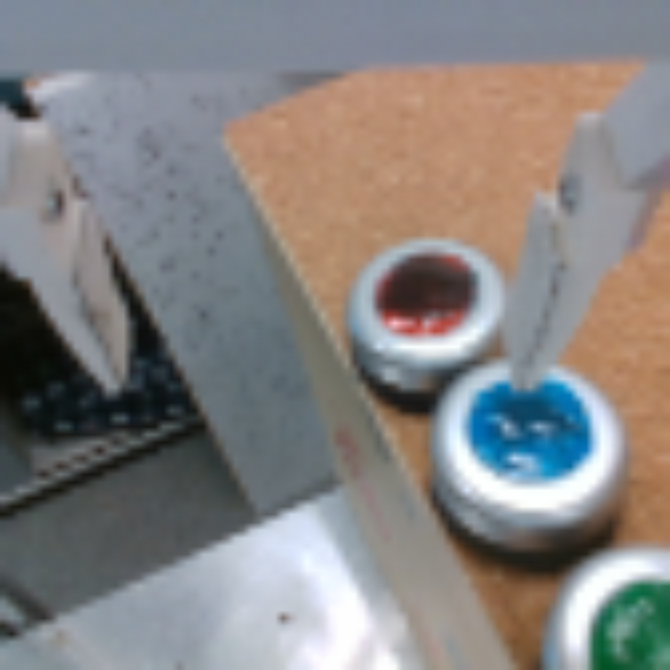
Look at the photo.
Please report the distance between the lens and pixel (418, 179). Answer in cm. 43.7 centimeters
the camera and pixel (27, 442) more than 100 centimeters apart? yep
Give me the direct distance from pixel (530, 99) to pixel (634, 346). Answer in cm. 17.4 centimeters
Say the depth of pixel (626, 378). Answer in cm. 34.3 centimeters
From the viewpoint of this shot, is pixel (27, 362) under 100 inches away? yep
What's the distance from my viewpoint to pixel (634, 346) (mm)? 351 millimeters
